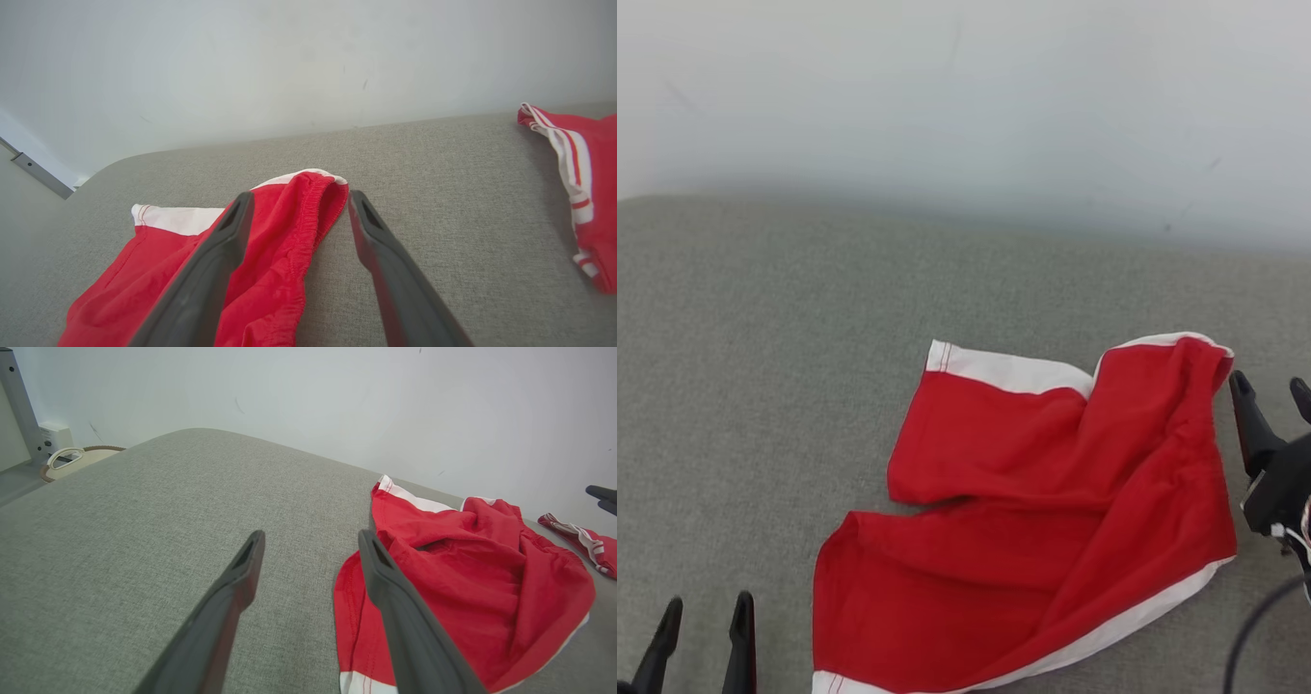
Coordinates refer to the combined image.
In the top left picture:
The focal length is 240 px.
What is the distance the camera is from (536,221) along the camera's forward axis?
0.136 meters

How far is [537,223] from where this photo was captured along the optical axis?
0.135 metres

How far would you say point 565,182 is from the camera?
0.438ft

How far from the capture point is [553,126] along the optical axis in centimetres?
16.4

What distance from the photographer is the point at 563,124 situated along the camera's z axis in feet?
0.552
